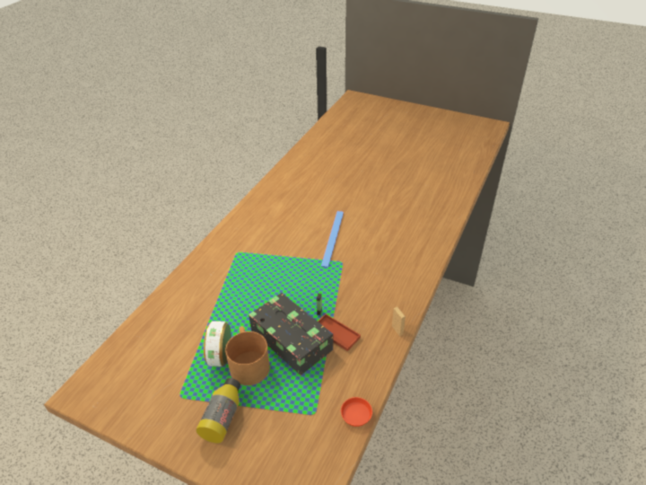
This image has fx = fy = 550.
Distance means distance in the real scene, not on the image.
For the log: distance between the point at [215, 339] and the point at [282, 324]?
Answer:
Approx. 13.6 cm.
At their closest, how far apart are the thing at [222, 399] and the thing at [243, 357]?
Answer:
Approx. 1.5 cm.
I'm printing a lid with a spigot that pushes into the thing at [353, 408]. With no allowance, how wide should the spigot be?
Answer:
Approx. 5.5 cm.
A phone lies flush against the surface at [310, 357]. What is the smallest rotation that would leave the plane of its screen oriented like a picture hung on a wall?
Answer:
Approx. 1 deg.
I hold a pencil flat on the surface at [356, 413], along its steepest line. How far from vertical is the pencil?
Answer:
Approx. 90 deg.
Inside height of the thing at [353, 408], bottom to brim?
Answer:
Approx. 1.0 cm.
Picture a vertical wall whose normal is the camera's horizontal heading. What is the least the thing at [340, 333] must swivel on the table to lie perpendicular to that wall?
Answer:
Approx. 50 deg.
